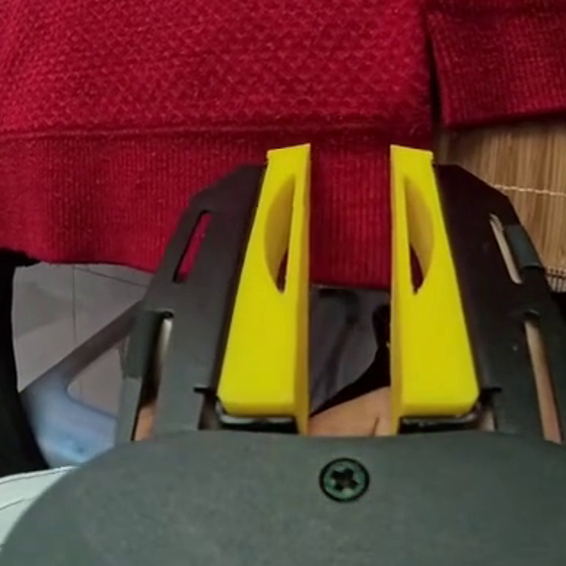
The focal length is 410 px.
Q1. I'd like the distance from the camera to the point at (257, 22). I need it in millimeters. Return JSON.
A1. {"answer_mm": 170}

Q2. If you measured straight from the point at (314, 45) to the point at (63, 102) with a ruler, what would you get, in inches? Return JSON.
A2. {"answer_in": 6.1}

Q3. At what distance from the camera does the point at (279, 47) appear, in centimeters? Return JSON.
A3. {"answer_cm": 17.0}

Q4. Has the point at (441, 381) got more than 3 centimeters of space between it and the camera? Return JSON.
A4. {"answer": true}

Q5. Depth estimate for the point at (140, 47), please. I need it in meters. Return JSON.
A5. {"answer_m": 0.192}

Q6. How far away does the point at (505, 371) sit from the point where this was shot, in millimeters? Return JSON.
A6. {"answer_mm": 66}

